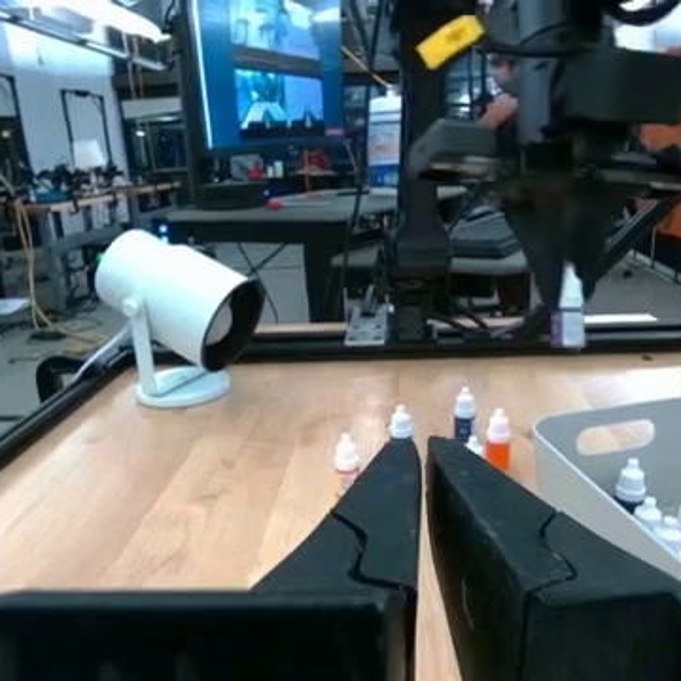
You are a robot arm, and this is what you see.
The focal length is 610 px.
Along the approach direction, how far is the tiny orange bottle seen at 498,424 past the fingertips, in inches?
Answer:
13.4 in.
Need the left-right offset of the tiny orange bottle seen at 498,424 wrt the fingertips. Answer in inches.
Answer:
3.9 in to the right.
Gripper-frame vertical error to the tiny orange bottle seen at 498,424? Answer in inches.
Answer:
6.7 in down.
